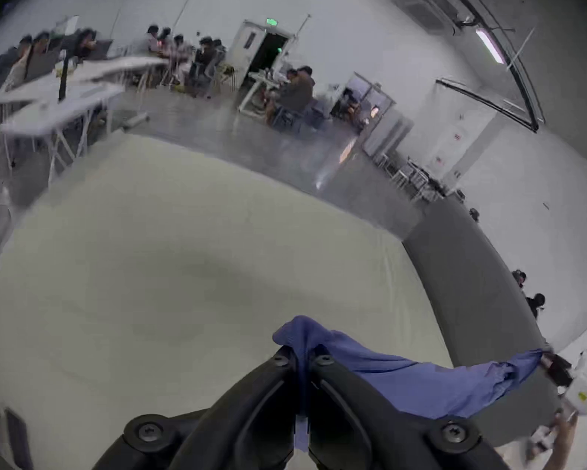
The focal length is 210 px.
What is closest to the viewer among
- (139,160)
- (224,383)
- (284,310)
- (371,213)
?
(224,383)

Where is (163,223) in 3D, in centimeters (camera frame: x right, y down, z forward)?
(-43.6, -4.6, 62.9)

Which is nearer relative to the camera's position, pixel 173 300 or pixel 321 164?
pixel 173 300

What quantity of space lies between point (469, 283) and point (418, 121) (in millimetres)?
7406

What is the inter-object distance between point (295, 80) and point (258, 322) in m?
3.93

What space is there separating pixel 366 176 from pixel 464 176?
190.41 inches

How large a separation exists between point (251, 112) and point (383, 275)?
395.0cm

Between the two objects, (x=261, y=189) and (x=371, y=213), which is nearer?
(x=261, y=189)

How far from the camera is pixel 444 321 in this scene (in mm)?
903

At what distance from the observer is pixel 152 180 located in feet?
2.40

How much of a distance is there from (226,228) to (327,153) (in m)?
3.95

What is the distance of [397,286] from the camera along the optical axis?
1.01 metres

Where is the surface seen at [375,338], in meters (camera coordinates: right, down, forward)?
(0.311, 0.389, 0.701)

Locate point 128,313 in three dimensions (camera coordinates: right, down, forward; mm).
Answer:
(-413, 183, 397)

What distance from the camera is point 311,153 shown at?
12.171 ft

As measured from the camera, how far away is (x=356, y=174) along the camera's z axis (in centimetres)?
417.0

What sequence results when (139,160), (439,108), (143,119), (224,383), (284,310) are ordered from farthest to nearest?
(439,108) > (143,119) > (139,160) > (284,310) > (224,383)

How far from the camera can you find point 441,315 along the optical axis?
0.94m

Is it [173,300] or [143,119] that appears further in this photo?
[143,119]

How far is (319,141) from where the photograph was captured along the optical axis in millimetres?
4595

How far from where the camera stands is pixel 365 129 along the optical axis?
21.601ft

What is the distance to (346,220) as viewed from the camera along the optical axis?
1.24m

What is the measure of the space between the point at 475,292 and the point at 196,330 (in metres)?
1.23
